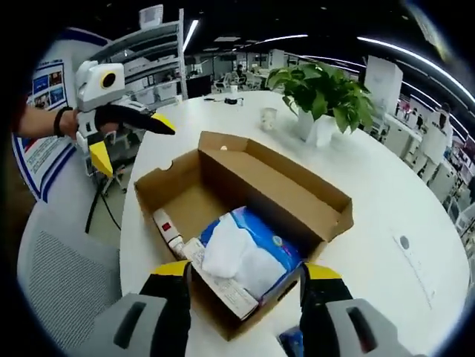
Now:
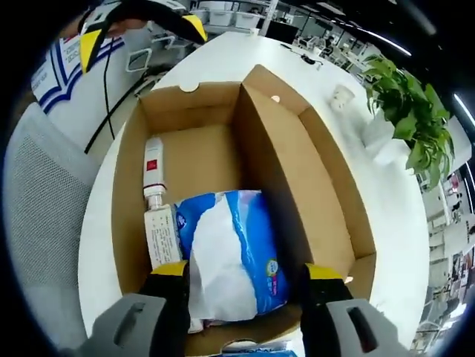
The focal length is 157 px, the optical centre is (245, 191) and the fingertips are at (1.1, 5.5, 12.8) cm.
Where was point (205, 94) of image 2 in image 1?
[179, 166]
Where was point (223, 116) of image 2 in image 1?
[196, 176]
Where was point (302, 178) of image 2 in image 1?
[270, 186]
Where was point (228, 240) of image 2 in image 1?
[239, 235]
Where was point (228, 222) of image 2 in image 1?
[234, 226]
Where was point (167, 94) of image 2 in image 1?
[153, 177]
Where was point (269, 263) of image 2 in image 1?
[273, 238]
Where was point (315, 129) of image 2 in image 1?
[261, 154]
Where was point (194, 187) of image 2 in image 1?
[201, 225]
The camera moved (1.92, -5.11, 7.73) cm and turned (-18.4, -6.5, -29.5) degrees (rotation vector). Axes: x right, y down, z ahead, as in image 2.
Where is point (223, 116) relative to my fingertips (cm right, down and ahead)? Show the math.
Same point in image 1: (196, 176)
Lens distortion: small
Corrected for the turn = (196, 176) rotated by (18.4, 6.5, 29.5) degrees = (238, 104)
Shift in x = 238 − 223 = 15 px
Pixels from centre = 238 − 245 = -7 px
Depth = (focal length × move right − pixels from centre × move ahead) / shift = (157 × 1.92 − (-7) × 7.73) / 15 = (301.44 − (-54.11)) / 15 = 355.55 / 15 = 23.7 cm
Right of the camera ≈ -3.8 cm
Down from the camera ≈ -12.5 cm
From the fingertips = (right, down, depth) − fingertips = (-3.8, -12.5, 23.7) − (1.1, 5.5, 12.8) = (-4.9, -18.0, 10.9) cm
If I closed now, would that point be between the fingertips? no
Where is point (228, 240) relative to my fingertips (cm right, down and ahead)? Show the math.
Same point in image 1: (239, 235)
Lens distortion: small
Corrected for the turn = (239, 235) rotated by (18.4, 6.5, 29.5) degrees = (248, 182)
Shift in y = 182 − 240 = -58 px
Pixels from centre = 182 − 191 = -9 px
Depth = (focal length × move down − pixels from centre × move ahead) / shift = (157 × (-5.11) − (-9) × 7.73) / (-58) = (-802.27 − (-69.57)) / (-58) = -732.7 / (-58) = 12.6 cm
Right of the camera = (x − centre x) × depth / focal length = (228 − 245) × 12.6 / 157 = -1.4 cm
Down from the camera = (y − centre y) × depth / focal length = (240 − 191) × 12.6 / 157 = 3.9 cm
From the fingertips = (right, down, depth) − fingertips = (-1.4, 3.9, 12.6) − (1.1, 5.5, 12.8) = (-2.5, -1.6, -0.2) cm
If I closed now, would that point be between the fingertips? maybe
